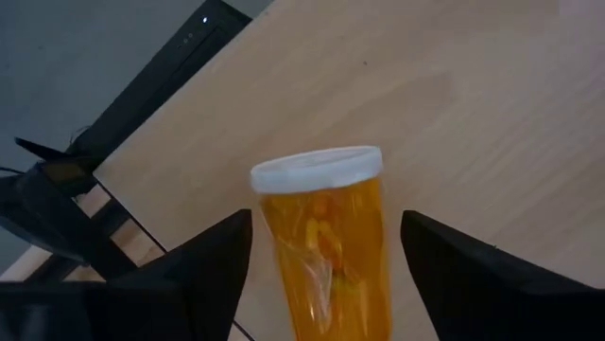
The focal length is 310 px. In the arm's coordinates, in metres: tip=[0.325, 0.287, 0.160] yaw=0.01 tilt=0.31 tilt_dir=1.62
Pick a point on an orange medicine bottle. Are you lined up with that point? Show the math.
Orange medicine bottle: pixel (326, 256)
Going straight down, the gripper lands at: (332, 226)
Error right in the image ≈ -0.002 m
Error up in the image ≈ -0.011 m
Image right, in the arm's axes = (cos(yaw), sin(yaw)) = (cos(0.01), sin(0.01)) = (1.000, 0.010)
Image up, in the arm's axes = (-sin(yaw), cos(yaw)) = (-0.010, 1.000)
Move = error right × image right + error up × image up = -0.002 × (1.000, 0.010) + (-0.011) × (-0.010, 1.000) = (-0.002, -0.011) m
Goal = tip + move = (0.325, 0.287) + (-0.002, -0.011) = (0.323, 0.276) m
Distance to move = √((-0.002)² + (-0.011)²) = 0.011 m
Lined up (within 0.02 m)? 0.011 < 0.02, so yes
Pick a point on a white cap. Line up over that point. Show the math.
White cap: pixel (317, 170)
Going straight down, the gripper lands at: (332, 226)
Error right in the image ≈ -0.006 m
Error up in the image ≈ 0.020 m
Image right, in the arm's axes = (cos(yaw), sin(yaw)) = (cos(0.01), sin(0.01)) = (1.000, 0.010)
Image up, in the arm's axes = (-sin(yaw), cos(yaw)) = (-0.010, 1.000)
Move = error right × image right + error up × image up = -0.006 × (1.000, 0.010) + 0.020 × (-0.010, 1.000) = (-0.006, 0.020) m
Goal = tip + move = (0.325, 0.287) + (-0.006, 0.020) = (0.319, 0.307) m
Distance to move = √((-0.006)² + 0.020²) = 0.021 m
Lined up already (within 0.02 m)? 0.021 ≥ 0.02, so no
